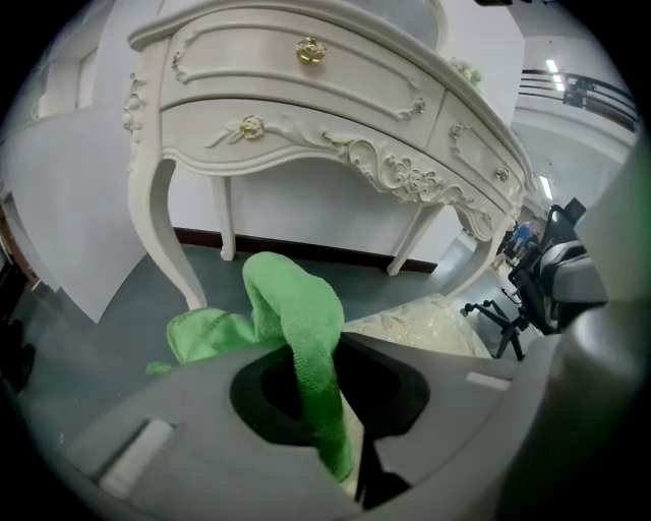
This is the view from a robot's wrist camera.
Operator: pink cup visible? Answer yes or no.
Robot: no
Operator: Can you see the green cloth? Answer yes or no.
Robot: yes
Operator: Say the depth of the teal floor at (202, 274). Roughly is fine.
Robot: Roughly 62 centimetres from the viewpoint.
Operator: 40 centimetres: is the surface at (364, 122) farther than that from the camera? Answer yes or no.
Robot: no
